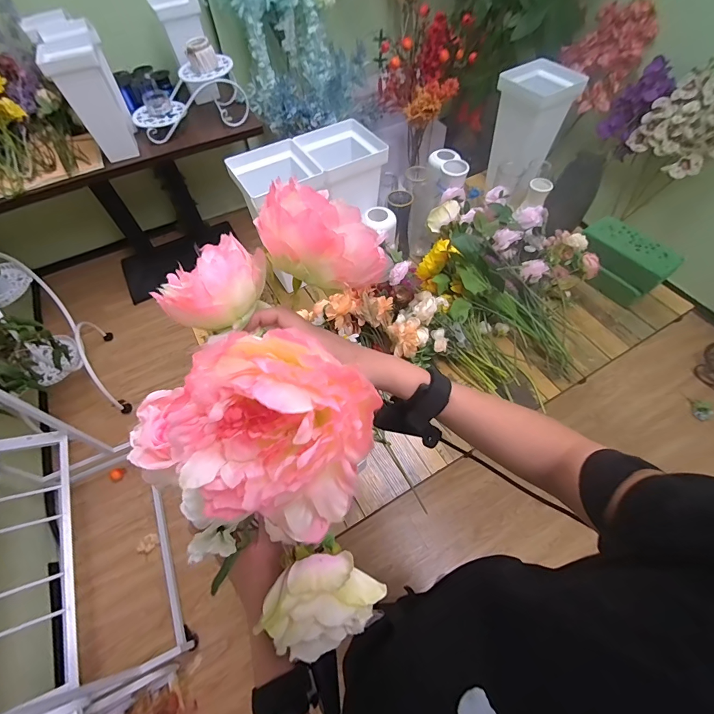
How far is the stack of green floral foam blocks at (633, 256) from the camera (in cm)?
99.9
